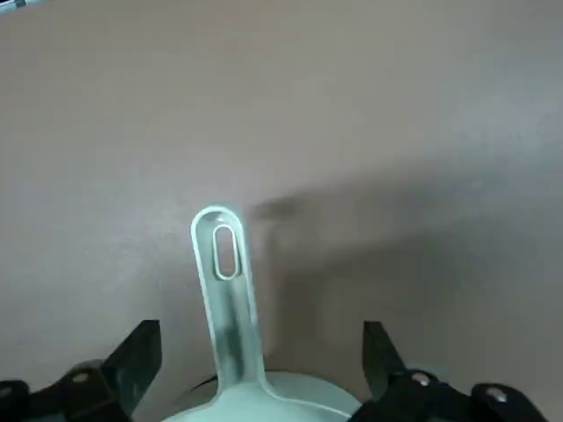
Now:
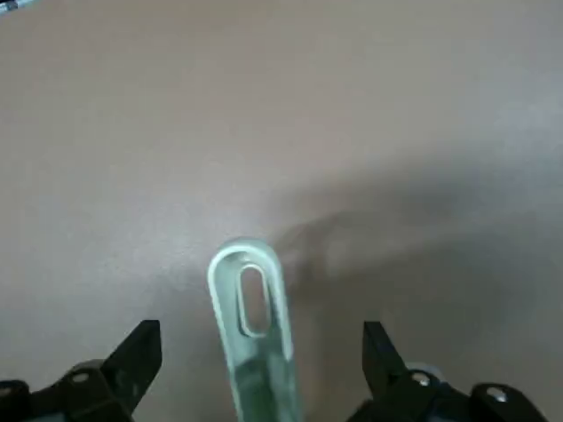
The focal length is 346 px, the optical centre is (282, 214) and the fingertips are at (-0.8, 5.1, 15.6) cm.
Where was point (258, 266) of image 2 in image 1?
[230, 226]
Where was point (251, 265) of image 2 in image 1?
[224, 225]
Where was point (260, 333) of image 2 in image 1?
[230, 277]
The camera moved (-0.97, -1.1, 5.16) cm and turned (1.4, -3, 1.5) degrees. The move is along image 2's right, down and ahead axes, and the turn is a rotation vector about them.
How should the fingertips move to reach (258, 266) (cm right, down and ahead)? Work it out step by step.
Same point in image 1: (230, 226)
Lens distortion: small
With the camera's turn undone = (230, 226) rotated by (-1.4, 3, -1.5) degrees = (249, 235)
Disparity in y = 235 - 266 = -31 px
Pixels from centre = 235 - 214 = 21 px
Depth = (focal length * move down - pixels from centre * move ahead) / disparity = (346 * (-1.1) - 21 * 5.16) / (-31) = (-380.6 - 108.36) / (-31) = -488.96 / (-31) = 15.8 cm
Right of the camera = (x - centre x) * depth / focal length = (258 - 282) * 15.8 / 346 = -1.1 cm
Down from the camera = (y - centre y) * depth / focal length = (266 - 214) * 15.8 / 346 = 2.4 cm
Offset = (right, down, depth) - fingertips = (-1.1, 2.4, 15.8) - (-0.8, 5.1, 15.6) = (-0.3, -2.7, 0.2) cm
Would the fingertips close on that exact spot? no
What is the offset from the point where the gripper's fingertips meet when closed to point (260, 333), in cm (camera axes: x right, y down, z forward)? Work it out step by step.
Same point in image 1: (230, 277)
Lens distortion: small
With the camera's turn undone = (230, 277) rotated by (-1.4, 3, -1.5) degrees = (250, 286)
Disparity in y = 286 - 333 = -47 px
Pixels from centre = 286 - 214 = 72 px
Depth = (focal length * move down - pixels from centre * move ahead) / disparity = (346 * (-1.1) - 72 * 5.16) / (-47) = (-380.6 - 371.52) / (-47) = -752.12 / (-47) = 16.0 cm
Right of the camera = (x - centre x) * depth / focal length = (260 - 282) * 16.0 / 346 = -1.0 cm
Down from the camera = (y - centre y) * depth / focal length = (333 - 214) * 16.0 / 346 = 5.5 cm
Offset = (right, down, depth) - fingertips = (-1.0, 5.5, 16.0) - (-0.8, 5.1, 15.6) = (-0.2, 0.4, 0.4) cm
Would the fingertips close on that exact spot? yes
